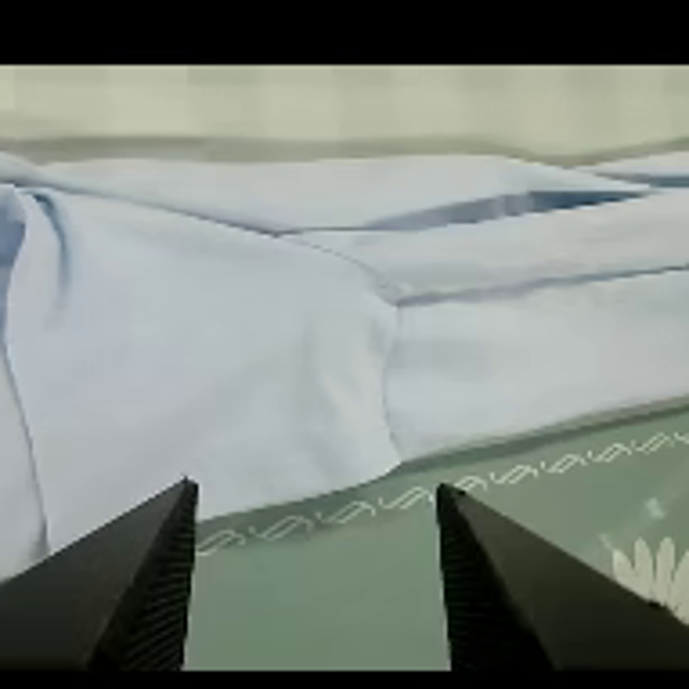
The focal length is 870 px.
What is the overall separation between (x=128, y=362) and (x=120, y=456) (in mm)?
42

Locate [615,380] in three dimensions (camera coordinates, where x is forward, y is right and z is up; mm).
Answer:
(513, 159, -21)

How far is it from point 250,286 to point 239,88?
3.93 inches

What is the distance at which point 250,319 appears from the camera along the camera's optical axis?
41.5 centimetres

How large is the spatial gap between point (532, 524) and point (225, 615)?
0.179 metres

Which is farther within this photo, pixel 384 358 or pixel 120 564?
pixel 384 358

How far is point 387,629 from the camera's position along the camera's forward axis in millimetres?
425

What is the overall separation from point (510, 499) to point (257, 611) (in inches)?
6.06

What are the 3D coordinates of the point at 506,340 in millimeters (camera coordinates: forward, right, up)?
(481, 90, 2)

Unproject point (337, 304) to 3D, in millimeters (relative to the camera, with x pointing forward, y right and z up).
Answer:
(436, -4, 20)

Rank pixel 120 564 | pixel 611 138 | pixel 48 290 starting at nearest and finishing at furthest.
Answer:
pixel 120 564 < pixel 48 290 < pixel 611 138

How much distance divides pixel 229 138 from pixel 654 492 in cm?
31.9

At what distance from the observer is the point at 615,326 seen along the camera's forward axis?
0.518 m

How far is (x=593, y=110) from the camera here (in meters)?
0.536

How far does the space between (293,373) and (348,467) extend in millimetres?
54

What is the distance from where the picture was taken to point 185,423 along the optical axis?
39.3 centimetres

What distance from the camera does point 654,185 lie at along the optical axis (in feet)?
1.809

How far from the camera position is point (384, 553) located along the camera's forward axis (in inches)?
16.94

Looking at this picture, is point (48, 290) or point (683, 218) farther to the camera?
point (683, 218)

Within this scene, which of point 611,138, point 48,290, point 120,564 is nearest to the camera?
point 120,564

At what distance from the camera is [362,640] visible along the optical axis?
1.374 feet

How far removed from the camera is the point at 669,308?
0.540 m
